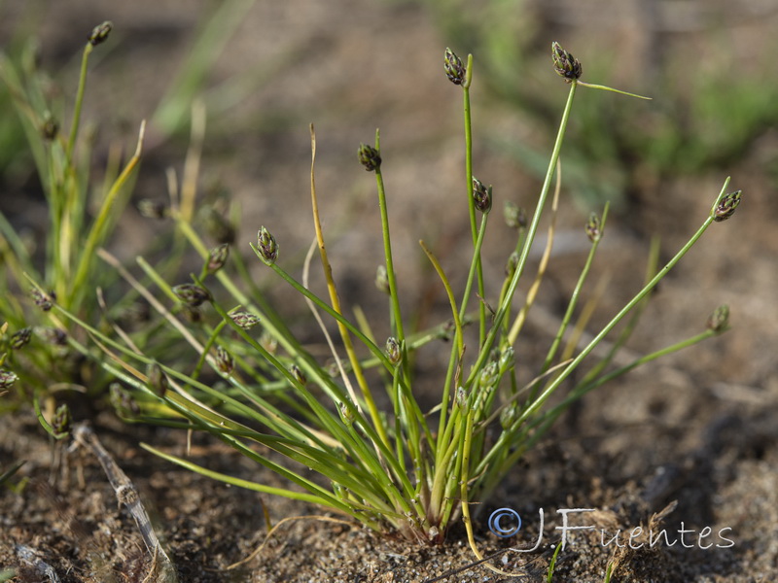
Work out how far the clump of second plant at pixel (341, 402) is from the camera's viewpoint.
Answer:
12.5 centimetres.
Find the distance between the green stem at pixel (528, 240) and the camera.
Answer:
12.2 centimetres.
